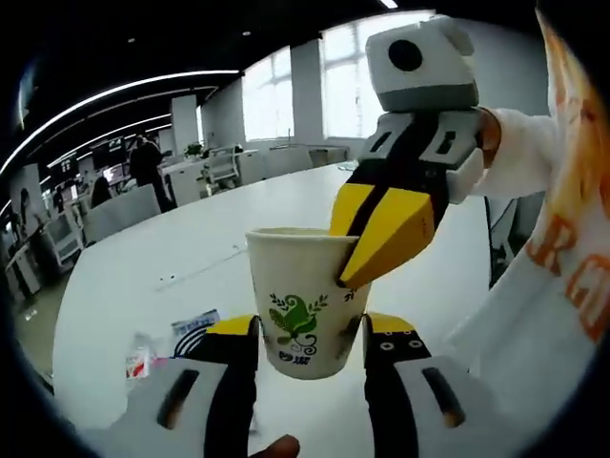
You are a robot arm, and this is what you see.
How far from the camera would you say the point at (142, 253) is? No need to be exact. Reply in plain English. That's 487 mm.
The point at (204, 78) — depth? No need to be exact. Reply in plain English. 3555 mm from the camera.
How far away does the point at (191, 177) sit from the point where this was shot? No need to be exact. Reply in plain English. 2603 mm or so.
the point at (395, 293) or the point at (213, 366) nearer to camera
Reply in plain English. Looks like the point at (213, 366).
